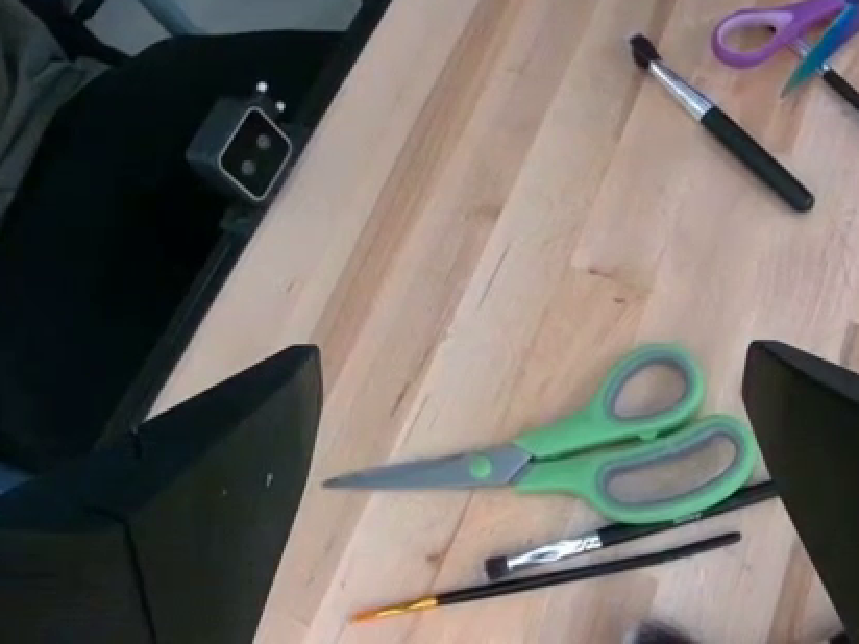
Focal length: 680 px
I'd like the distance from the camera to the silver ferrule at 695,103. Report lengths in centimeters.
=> 35.9
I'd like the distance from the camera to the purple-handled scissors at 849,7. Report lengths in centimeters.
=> 36.4
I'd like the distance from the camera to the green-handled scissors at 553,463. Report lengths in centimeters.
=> 29.5
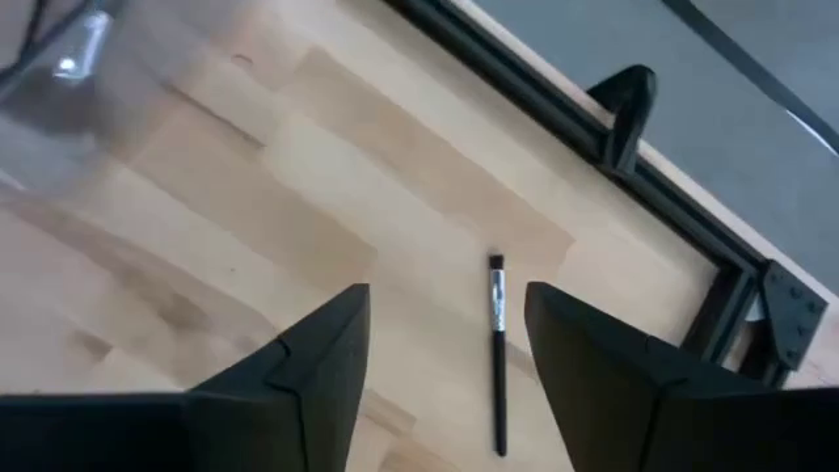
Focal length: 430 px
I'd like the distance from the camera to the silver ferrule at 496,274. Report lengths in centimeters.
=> 29.8
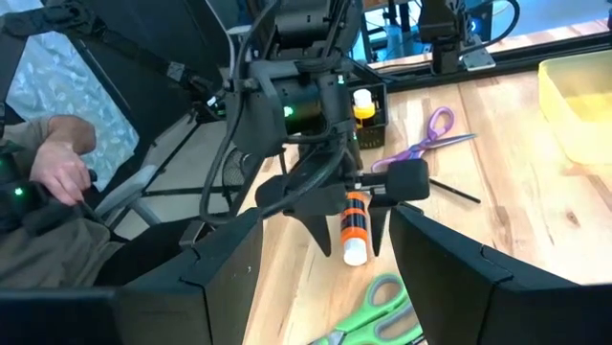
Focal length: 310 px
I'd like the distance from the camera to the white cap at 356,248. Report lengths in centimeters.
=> 36.2
